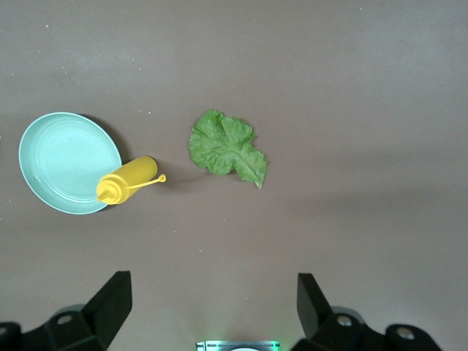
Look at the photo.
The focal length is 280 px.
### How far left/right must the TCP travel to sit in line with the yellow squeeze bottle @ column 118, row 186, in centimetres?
15.5 cm to the left.

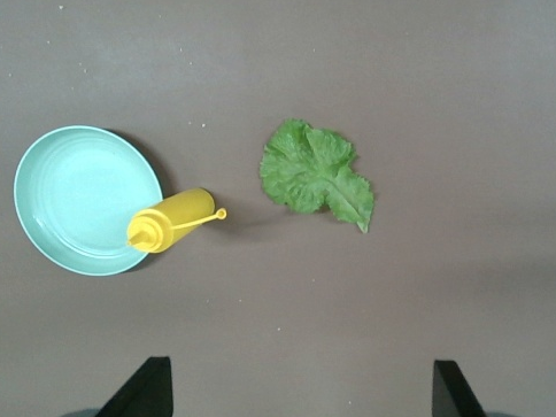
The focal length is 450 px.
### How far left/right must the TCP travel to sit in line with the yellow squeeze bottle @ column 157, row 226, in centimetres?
16.4 cm to the left.

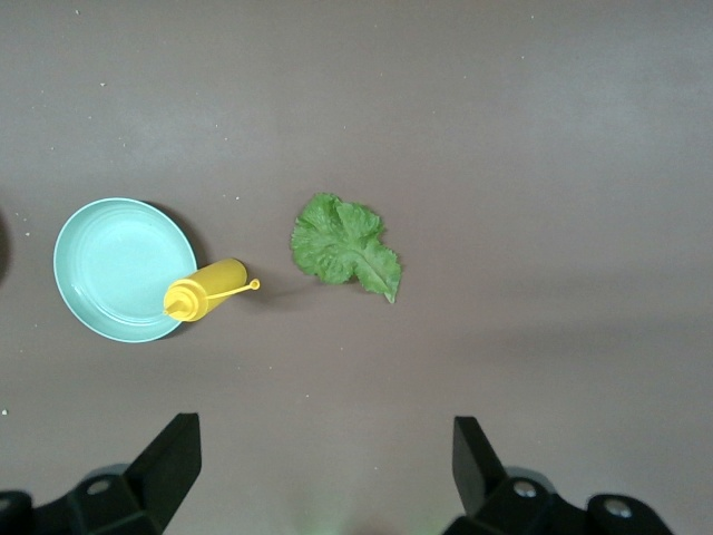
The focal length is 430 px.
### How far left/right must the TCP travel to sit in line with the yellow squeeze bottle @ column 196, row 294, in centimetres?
15.5 cm to the left.

